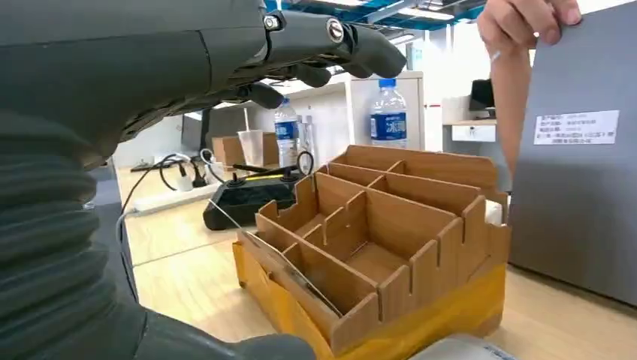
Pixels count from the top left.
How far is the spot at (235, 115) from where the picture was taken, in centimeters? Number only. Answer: 135.2
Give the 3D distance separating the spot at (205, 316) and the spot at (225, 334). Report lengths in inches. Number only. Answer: 1.6
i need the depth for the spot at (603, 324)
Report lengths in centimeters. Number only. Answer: 25.0
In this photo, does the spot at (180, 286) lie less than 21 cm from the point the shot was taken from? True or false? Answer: False.
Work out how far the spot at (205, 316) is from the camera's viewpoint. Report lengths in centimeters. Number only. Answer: 31.3
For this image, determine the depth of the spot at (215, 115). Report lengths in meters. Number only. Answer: 1.342
